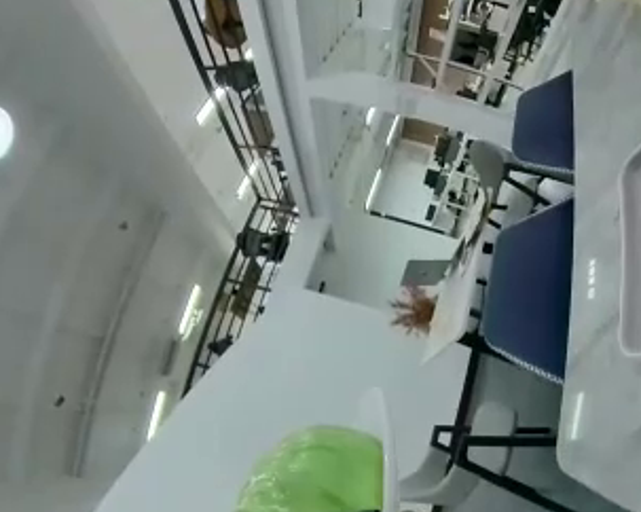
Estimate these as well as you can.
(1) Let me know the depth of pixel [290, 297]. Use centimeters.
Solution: 321.8 centimeters
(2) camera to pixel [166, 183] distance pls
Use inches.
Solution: 204.5 inches
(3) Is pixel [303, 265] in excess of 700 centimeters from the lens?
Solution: no
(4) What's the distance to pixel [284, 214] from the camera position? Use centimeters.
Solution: 549.9 centimeters
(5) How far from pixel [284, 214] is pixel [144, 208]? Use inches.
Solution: 90.5 inches
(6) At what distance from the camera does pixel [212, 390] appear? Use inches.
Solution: 110.2 inches
